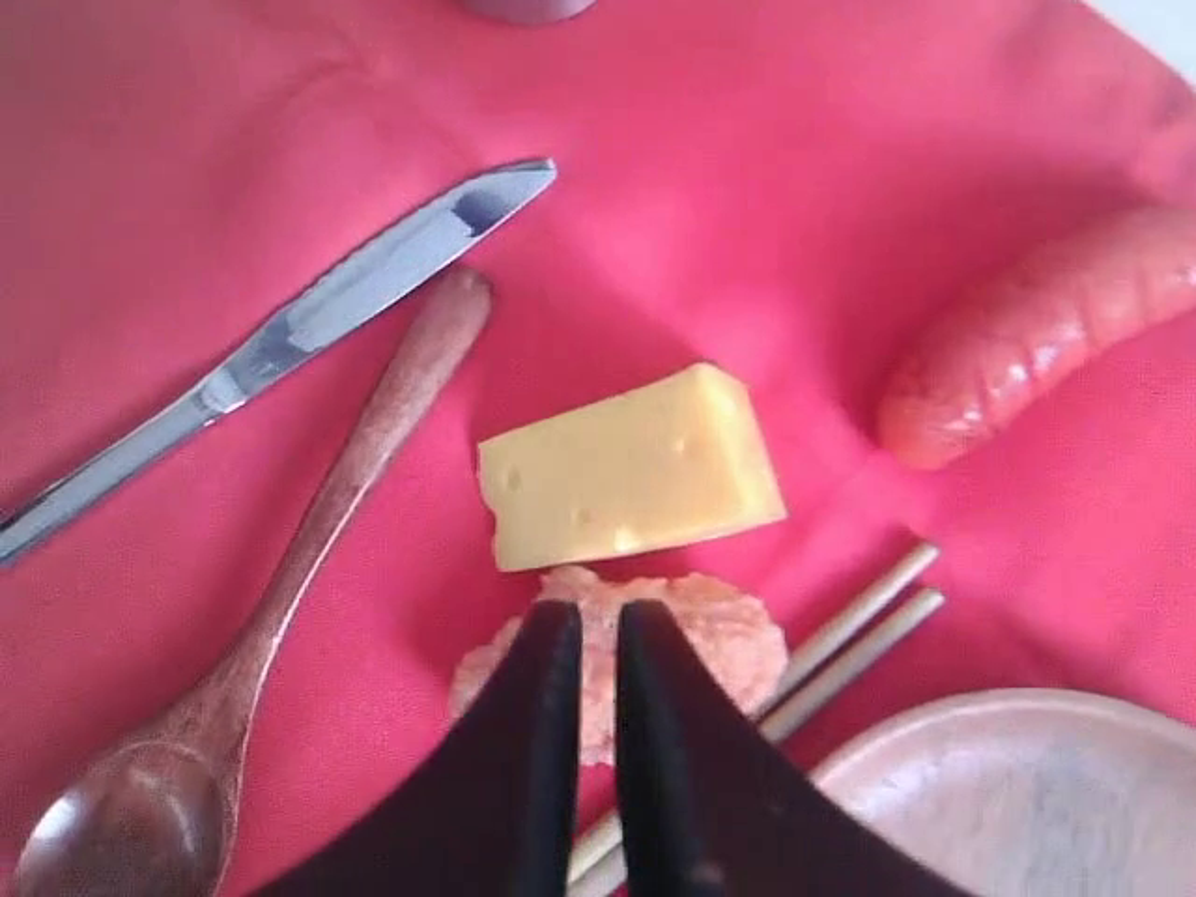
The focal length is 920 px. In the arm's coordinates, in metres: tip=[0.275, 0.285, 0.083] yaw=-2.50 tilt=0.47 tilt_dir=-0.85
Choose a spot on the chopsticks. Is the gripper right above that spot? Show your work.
Chopsticks: at (860, 602)
Spot straight below the gripper: (608, 600)
Gap right in the image ≈ 0.059 m
Gap up in the image ≈ 0.001 m
Image right, in the arm's axes = (cos(yaw), sin(yaw)) = (cos(-2.50), sin(-2.50)) = (-0.801, -0.598)
Image up, in the arm's axes = (-sin(yaw), cos(yaw)) = (0.598, -0.801)
Move = gap right * image right + gap up * image up = 0.059 * (-0.801, -0.598) + 0.001 * (0.598, -0.801) = (-0.047, -0.036) m
New position = tip + move = (0.275, 0.285) + (-0.047, -0.036) = (0.228, 0.249) m
Length of the move = sqrt((-0.047)^2 + (-0.036)^2) = 0.059 m
Lined up (within 0.02 m)? 0.059 >= 0.02, so no
